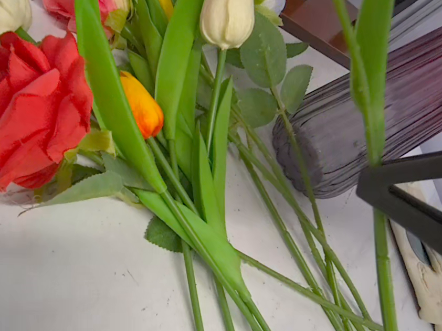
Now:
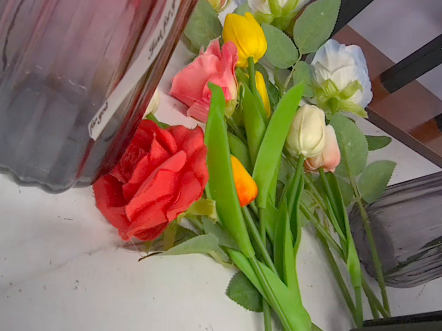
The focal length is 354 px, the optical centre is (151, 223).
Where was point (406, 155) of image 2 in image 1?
[324, 63]
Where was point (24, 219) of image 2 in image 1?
out of view
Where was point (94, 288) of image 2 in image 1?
out of view
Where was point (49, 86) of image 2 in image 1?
out of view
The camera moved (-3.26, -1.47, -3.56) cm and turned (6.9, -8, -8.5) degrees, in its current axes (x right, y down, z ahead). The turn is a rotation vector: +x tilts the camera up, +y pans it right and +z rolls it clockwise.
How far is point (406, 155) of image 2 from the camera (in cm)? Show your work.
Match in image 1: (324, 63)
Lens distortion: small, but non-square pixels can throw off triangulation
Estimated depth ≈ 53.7 cm
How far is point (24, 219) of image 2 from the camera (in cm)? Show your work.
Match in image 1: out of view, so can't triangulate
Estimated depth ≈ 21.3 cm
